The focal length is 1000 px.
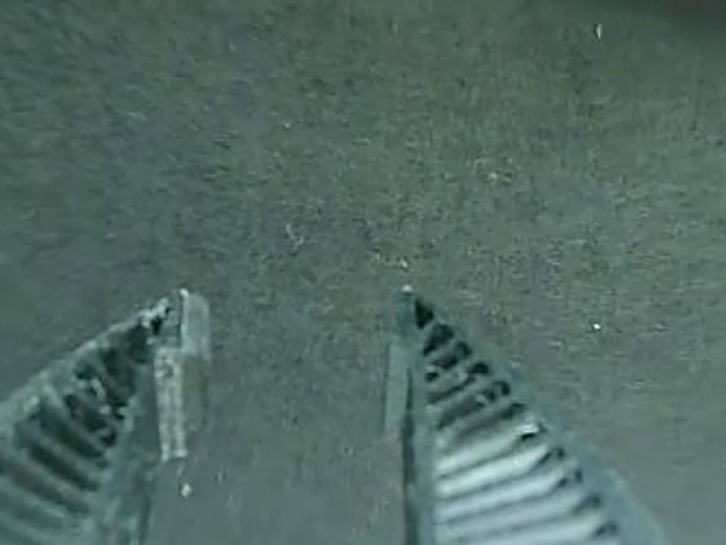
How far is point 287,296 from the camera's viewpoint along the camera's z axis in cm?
21.3

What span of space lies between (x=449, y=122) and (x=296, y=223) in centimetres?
3.9

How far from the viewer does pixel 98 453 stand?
10.1 cm

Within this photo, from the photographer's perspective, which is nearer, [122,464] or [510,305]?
[122,464]

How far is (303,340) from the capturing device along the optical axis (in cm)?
21.5

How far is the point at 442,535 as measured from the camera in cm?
9.3

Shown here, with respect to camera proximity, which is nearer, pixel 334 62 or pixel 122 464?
pixel 122 464

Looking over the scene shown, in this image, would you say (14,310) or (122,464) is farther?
(14,310)

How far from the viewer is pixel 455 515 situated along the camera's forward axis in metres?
0.095

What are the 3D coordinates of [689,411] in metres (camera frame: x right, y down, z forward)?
(0.072, 0.030, 0.241)

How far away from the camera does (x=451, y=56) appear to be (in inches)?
8.41

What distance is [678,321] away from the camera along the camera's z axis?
0.237 metres

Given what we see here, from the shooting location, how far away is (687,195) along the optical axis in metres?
0.232

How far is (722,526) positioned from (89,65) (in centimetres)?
17.6

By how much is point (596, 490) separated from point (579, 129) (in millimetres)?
136

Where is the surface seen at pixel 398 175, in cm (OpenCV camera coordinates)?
(0.8, -2.1, 21.5)

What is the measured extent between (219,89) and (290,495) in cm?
8.8

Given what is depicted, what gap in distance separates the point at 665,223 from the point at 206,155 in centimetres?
10.3

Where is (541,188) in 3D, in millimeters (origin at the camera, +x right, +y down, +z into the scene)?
(39, -18, 224)

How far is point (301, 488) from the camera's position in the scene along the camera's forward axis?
0.220 m

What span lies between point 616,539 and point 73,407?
2.16 inches
